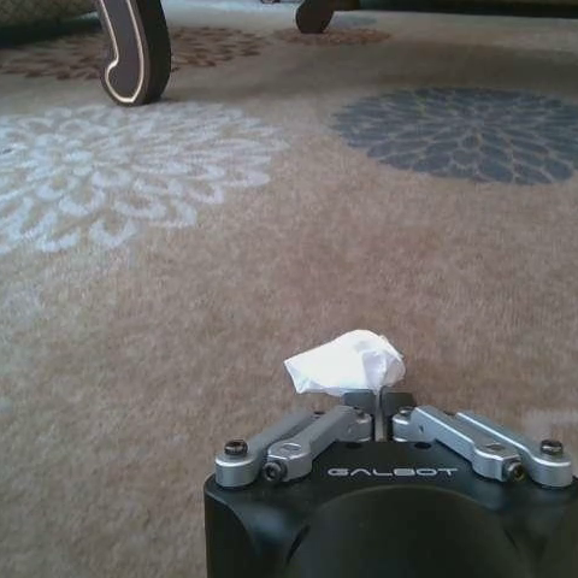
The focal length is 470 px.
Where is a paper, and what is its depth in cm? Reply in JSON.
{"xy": [360, 360], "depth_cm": 20.8}
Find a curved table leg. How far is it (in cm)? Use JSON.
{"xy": [137, 63], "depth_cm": 64.2}
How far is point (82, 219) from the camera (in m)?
0.398
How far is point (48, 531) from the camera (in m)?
0.188
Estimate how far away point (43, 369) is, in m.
0.260
